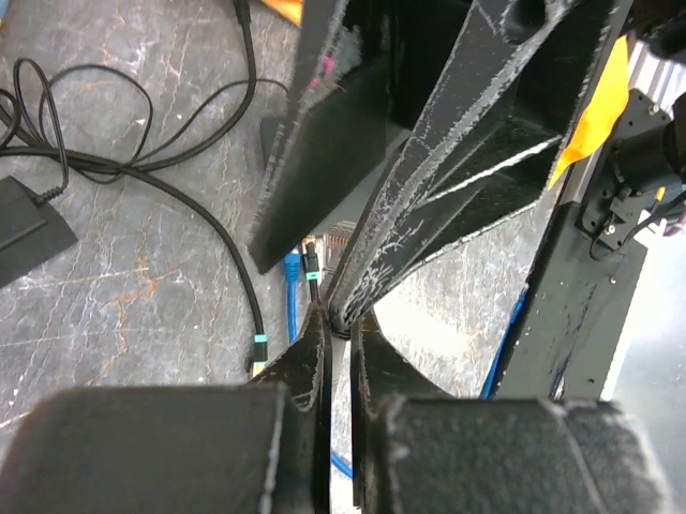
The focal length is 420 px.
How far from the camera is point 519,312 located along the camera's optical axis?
0.420m

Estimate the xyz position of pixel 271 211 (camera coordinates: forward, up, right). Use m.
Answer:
(0.115, 0.013, -0.021)

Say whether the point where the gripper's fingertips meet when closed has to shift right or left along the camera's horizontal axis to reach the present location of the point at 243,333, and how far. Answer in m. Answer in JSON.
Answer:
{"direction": "left", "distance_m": 0.082}

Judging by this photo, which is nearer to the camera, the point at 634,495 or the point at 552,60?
the point at 634,495

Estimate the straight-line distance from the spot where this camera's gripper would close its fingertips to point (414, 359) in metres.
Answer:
0.242

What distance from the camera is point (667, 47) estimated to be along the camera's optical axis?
0.177 metres

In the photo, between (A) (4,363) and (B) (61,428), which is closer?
(B) (61,428)

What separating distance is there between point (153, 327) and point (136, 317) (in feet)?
0.046

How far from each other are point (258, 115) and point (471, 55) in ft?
0.986

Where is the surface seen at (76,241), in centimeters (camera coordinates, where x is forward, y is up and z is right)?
(30.2, 1.2, -19.8)

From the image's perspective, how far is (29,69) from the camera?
308 mm

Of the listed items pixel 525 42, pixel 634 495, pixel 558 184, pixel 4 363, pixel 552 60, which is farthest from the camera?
pixel 558 184

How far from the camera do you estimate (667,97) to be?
1.697 ft

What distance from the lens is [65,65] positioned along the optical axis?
0.316 meters

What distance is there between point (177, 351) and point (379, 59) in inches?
10.72

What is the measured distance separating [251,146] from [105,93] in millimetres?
116

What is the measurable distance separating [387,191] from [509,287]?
350 mm

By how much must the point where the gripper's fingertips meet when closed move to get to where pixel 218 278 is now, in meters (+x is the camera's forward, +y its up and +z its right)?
(0.182, 0.002, -0.102)

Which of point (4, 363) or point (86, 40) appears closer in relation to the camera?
point (4, 363)

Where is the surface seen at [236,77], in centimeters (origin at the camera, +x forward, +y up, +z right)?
(35.5, 15.4, -9.6)

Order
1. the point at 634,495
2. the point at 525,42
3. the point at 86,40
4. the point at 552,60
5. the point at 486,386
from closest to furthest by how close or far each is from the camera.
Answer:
the point at 634,495 < the point at 525,42 < the point at 552,60 < the point at 86,40 < the point at 486,386

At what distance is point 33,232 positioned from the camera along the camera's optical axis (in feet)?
0.858

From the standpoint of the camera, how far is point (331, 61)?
10.4 centimetres

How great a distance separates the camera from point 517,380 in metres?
0.400

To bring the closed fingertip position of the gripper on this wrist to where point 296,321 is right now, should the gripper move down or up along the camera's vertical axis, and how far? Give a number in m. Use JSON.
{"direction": "down", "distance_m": 0.033}

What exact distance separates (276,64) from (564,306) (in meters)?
0.364

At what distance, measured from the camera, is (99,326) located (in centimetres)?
30.2
